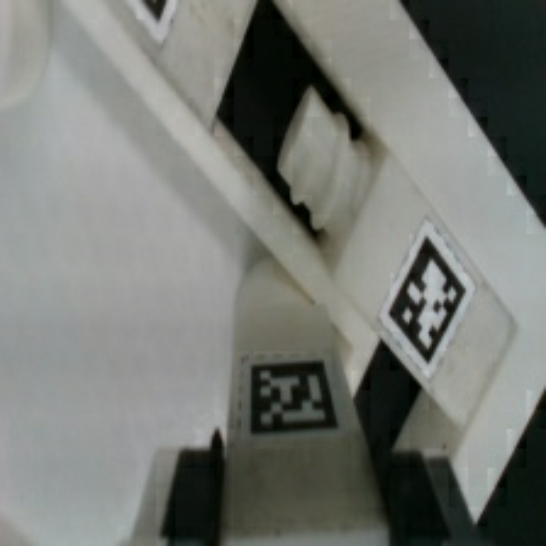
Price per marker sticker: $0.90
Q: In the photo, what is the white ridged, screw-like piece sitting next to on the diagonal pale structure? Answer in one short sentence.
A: It is next to a dark opening in the pale structure.
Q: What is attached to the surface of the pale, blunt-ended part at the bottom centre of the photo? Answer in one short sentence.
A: A square black-and-white patterned marker is attached to it.
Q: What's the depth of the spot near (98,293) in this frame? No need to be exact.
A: About 15cm
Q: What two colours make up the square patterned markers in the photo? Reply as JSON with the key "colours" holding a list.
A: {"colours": ["black", "white"]}
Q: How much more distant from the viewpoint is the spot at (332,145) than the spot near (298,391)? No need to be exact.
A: About 4cm
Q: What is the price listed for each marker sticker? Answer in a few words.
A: $0.90 per sticker
